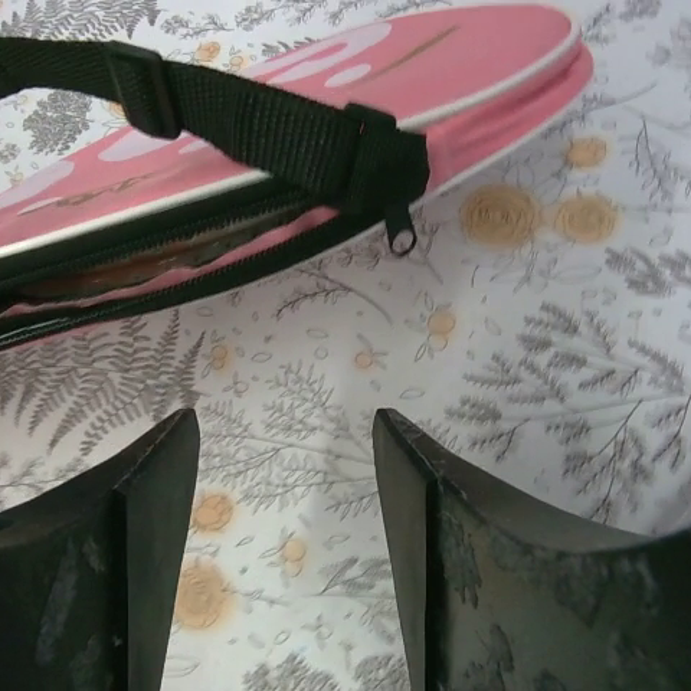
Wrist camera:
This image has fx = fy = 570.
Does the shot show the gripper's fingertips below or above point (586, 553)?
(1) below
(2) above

2

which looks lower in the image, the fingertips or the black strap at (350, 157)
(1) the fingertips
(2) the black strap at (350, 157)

1

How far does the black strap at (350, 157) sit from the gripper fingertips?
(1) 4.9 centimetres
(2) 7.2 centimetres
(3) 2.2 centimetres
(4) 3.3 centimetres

2

